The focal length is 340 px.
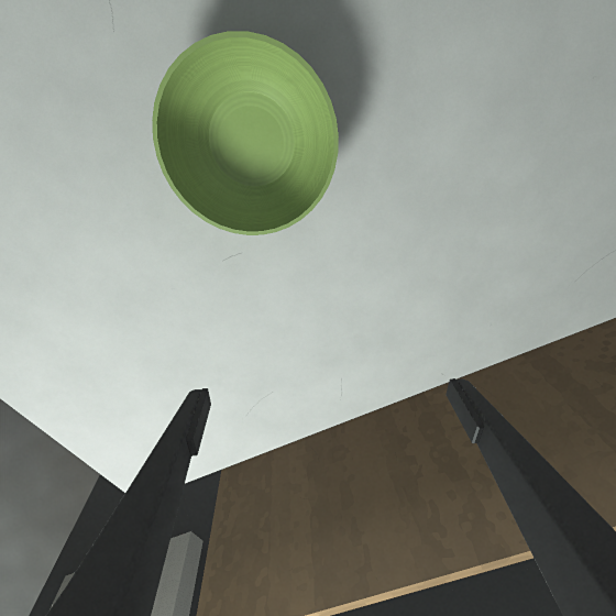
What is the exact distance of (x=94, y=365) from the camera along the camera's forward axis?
36.6cm

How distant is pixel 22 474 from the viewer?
0.488 metres

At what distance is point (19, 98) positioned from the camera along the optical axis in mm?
247

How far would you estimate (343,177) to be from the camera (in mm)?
287

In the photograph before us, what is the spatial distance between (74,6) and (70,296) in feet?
0.731

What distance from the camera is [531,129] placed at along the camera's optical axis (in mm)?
278

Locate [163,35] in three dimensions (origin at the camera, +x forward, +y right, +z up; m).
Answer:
(0.235, -0.098, 0.185)

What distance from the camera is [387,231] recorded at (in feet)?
1.026

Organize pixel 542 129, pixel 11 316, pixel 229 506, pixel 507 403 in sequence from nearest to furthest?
pixel 542 129, pixel 11 316, pixel 507 403, pixel 229 506

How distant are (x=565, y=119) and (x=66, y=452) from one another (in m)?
0.766

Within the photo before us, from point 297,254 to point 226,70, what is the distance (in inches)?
5.80

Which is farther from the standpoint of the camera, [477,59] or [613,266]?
[613,266]

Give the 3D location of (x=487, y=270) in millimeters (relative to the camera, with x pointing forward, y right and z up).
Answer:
(339, 176, 37)

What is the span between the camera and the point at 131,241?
0.303 meters

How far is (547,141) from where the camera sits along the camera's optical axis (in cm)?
28.3

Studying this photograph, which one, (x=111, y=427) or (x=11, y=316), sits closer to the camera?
(x=11, y=316)

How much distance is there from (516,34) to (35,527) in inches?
29.89
